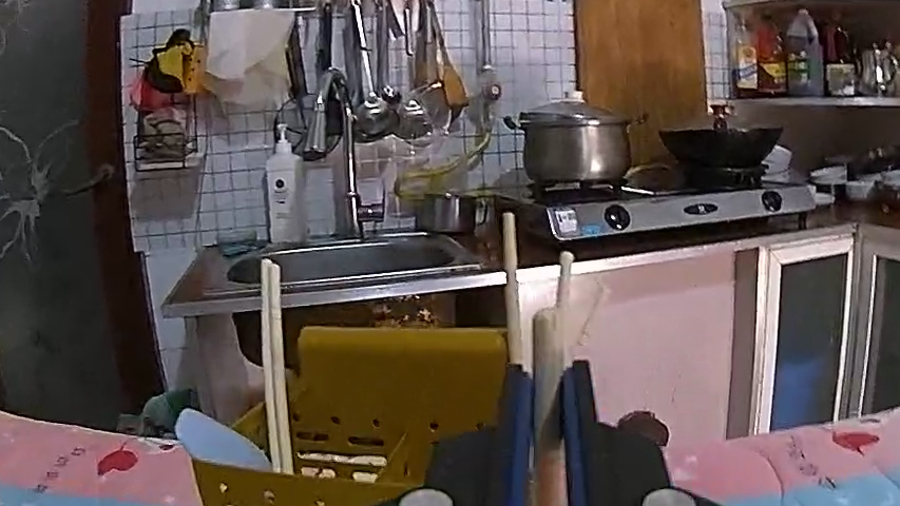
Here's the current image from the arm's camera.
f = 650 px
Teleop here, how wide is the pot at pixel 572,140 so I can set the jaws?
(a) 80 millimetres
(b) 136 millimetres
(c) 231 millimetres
c
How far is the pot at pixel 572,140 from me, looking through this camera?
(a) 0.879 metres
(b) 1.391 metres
b
